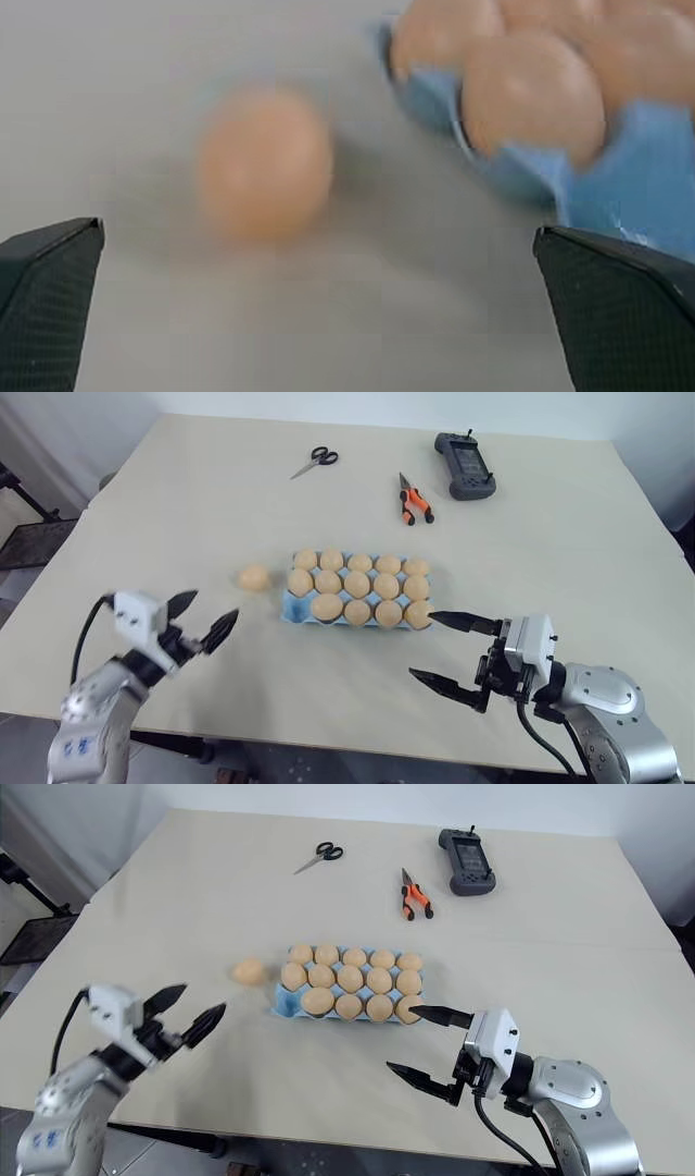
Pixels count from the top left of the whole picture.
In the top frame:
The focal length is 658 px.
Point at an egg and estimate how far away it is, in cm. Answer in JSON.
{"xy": [268, 161], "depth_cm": 17.3}
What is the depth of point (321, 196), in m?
0.178
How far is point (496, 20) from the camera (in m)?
0.228
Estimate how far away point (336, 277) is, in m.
0.185
